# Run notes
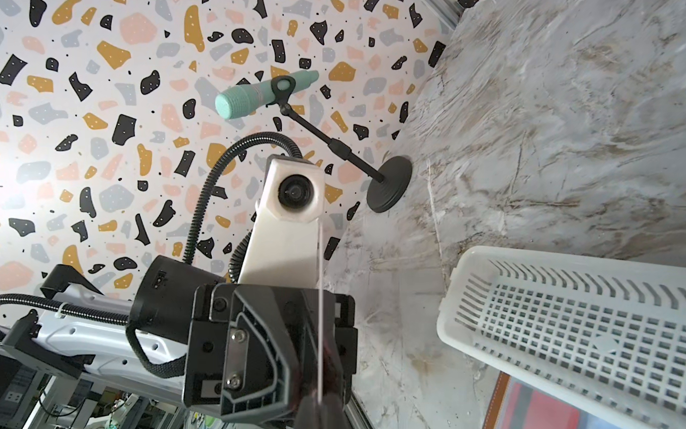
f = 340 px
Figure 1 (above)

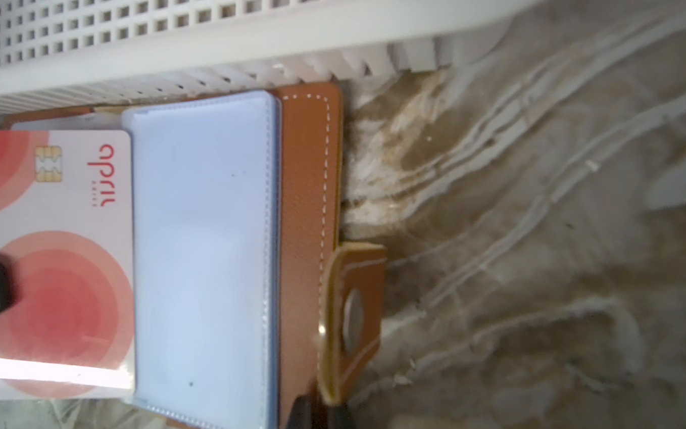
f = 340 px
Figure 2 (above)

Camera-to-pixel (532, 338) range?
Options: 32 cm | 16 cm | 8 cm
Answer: 8 cm
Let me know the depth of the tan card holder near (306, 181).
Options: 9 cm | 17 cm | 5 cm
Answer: 9 cm
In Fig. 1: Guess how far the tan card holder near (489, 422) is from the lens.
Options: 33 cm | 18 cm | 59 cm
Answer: 33 cm
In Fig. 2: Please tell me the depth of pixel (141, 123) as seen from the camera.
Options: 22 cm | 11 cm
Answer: 11 cm
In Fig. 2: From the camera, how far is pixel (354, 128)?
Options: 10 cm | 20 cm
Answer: 10 cm
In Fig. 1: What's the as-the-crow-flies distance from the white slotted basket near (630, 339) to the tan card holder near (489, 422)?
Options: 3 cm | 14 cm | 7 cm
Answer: 14 cm
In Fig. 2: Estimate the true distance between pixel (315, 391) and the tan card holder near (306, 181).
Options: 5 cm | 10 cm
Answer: 5 cm
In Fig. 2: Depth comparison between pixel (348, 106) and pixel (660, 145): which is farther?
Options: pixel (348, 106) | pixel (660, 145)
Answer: pixel (348, 106)
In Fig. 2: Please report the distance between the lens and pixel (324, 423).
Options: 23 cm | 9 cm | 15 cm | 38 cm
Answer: 9 cm
